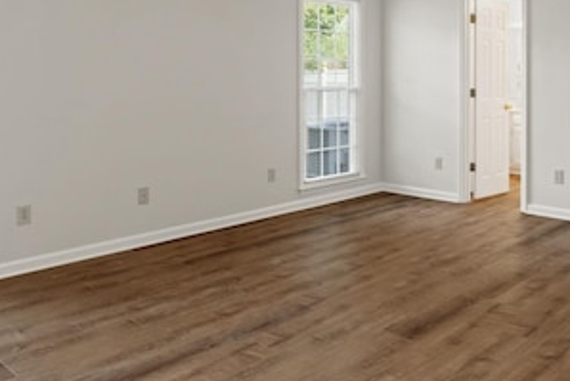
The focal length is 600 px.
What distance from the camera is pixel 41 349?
3159 mm

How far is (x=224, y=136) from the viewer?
5.37 meters

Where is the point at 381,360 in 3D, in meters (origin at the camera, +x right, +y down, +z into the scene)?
(0.46, 0.78, 2.88)

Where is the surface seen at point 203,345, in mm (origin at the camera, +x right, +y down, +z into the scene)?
(-384, 741, 3128)

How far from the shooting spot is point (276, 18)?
5.58 meters

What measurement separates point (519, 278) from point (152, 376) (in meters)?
2.38

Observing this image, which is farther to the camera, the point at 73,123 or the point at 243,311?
the point at 73,123

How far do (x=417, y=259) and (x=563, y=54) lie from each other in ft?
8.14

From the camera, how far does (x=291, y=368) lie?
2855 millimetres

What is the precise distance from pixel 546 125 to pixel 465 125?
90cm

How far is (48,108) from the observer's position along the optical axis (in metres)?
4.31

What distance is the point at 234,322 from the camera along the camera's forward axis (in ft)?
11.1

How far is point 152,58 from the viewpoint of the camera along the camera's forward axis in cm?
477

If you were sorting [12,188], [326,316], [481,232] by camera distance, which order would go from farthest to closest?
[481,232] > [12,188] > [326,316]

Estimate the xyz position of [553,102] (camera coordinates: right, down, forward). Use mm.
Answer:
(2510, -814, 5328)

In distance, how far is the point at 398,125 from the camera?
667 centimetres

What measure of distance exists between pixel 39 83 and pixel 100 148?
641mm

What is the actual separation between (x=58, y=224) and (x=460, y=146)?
3.87m

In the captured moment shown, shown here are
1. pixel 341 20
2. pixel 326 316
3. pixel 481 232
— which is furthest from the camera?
pixel 341 20

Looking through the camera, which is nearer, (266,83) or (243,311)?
(243,311)

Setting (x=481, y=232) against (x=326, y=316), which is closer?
(x=326, y=316)

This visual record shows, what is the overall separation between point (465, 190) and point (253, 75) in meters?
2.56

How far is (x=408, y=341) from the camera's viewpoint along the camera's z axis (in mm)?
3069
